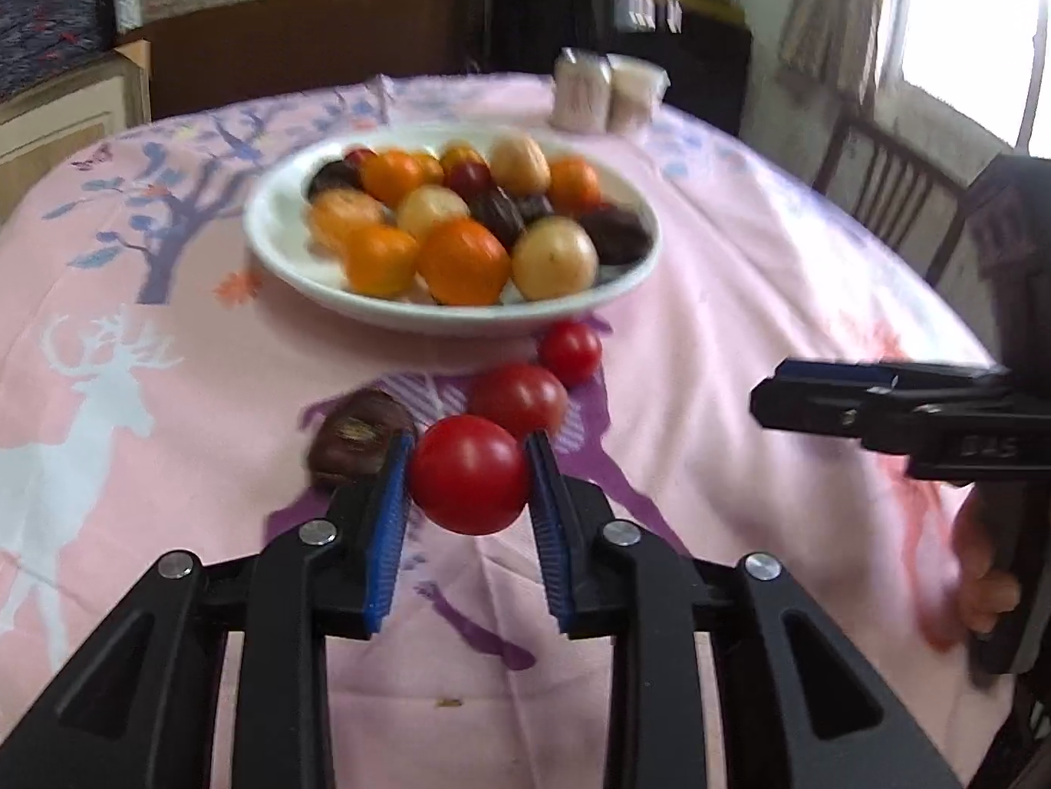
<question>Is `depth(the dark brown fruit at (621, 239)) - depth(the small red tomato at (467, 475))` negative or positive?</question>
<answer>positive</answer>
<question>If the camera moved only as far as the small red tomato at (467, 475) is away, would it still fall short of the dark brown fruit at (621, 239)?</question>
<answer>yes</answer>
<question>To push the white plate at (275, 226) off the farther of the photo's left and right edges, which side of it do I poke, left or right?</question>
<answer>left</answer>
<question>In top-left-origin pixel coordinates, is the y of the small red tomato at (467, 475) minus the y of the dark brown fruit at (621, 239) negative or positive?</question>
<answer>positive</answer>
